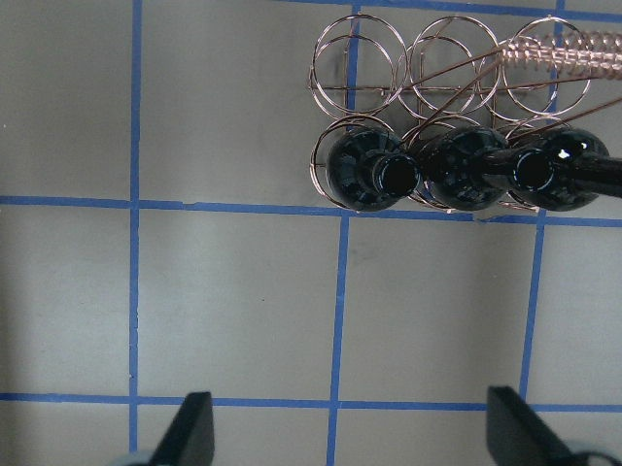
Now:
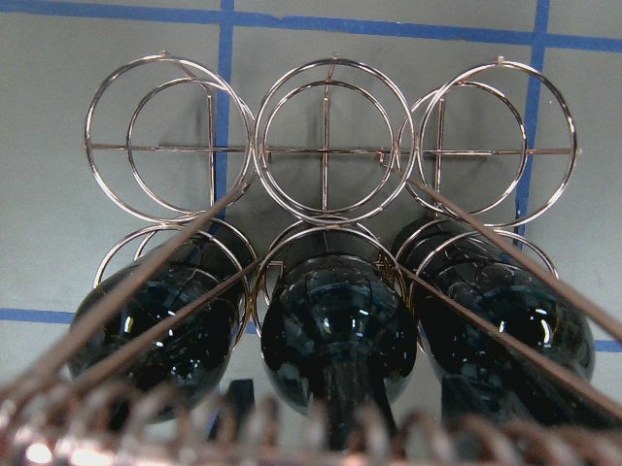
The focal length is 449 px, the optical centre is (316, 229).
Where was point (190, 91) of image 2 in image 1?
[331, 50]
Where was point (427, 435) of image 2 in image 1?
on the gripper
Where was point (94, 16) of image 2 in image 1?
[268, 0]
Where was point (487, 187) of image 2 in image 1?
[527, 113]
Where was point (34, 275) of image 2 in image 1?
[221, 179]
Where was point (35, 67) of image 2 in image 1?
[227, 34]
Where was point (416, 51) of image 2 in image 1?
[480, 22]
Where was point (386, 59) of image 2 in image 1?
[460, 27]
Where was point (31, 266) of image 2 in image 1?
[219, 172]
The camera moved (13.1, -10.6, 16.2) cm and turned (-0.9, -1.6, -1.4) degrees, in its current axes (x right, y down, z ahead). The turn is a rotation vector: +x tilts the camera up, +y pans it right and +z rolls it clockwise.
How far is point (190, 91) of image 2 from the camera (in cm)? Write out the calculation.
Same point in image 1: (331, 50)
Lens distortion: small
Without the rotation = (331, 50) rotated by (0.9, 1.6, 1.4) degrees = (348, 42)
Disparity in x = 348 - 190 = 158 px
Pixels from centre = 348 - 316 = 32 px
Depth = (focal length * move right - pixels from centre * move ahead) / disparity = (449 * 13.1 - 32 * 16.2) / 158 = (5881.9 - 518.4) / 158 = 5363.5 / 158 = 33.9 cm
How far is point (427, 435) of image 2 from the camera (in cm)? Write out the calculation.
Same point in image 1: it moves with the camera, so can't triangulate
Depth by eye: about 12.3 cm
